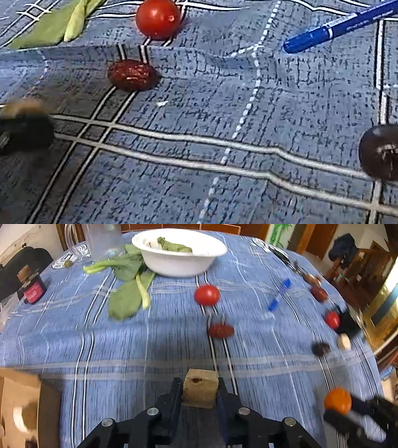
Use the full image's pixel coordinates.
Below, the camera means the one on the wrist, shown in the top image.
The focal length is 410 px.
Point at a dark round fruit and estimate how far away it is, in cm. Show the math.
Pixel: (390, 151)
Edges: (391, 123), (391, 181)
Size in pixels = 181 - 123 = 58 px
Physical size ≈ 2.4 cm
Distance = focal length * physical size / size in pixels = 410 * 2.4 / 58 = 17.0 cm
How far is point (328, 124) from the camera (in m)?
0.192
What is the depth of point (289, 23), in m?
0.244
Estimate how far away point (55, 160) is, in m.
0.203
